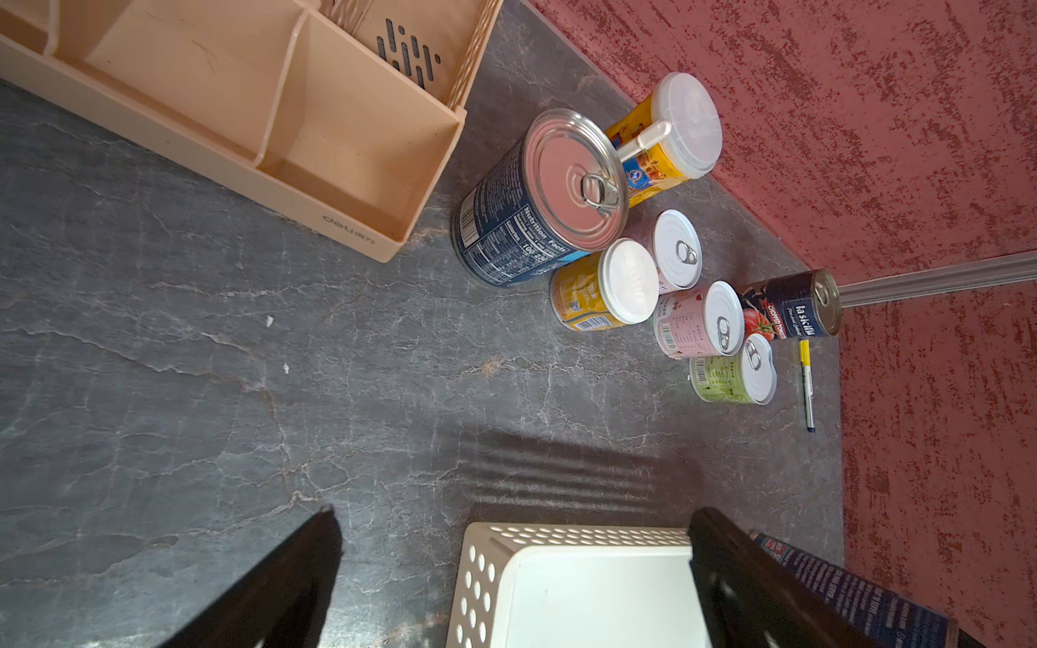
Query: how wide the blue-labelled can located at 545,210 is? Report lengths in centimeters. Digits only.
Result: 8.0
